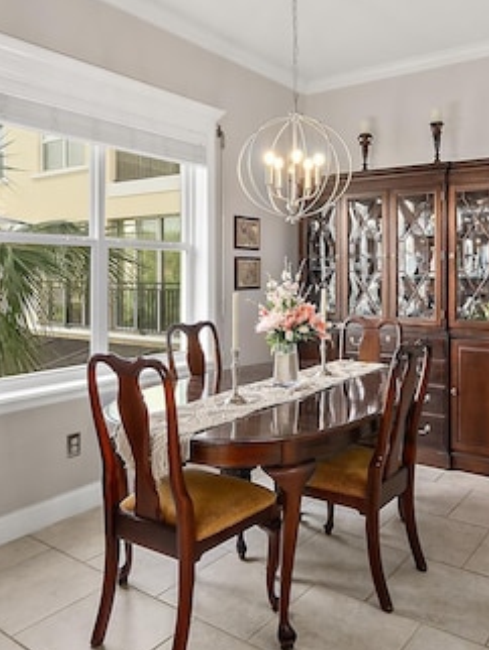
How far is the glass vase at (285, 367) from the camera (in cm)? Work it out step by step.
Edges: (285, 343), (286, 386)
Physical span ≈ 19.5 cm
Span in the image = √((286 - 285)² + (386 - 343)²) = 43 px
Focal length ≈ 590 px
Depth = focal length · physical span / span in the image = 590 · 19.5 / 43 = 267.6 cm
